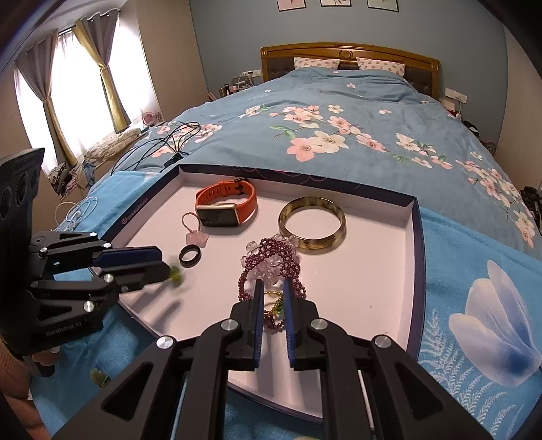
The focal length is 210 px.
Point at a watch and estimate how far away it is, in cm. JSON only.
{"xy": [213, 214], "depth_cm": 19.3}
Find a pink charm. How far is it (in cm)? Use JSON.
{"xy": [196, 237], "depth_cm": 19.2}
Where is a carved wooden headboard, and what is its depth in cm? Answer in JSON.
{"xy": [277, 58], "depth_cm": 156.6}
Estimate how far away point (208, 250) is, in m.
0.19
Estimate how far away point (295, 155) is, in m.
0.40
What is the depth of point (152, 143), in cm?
75.9
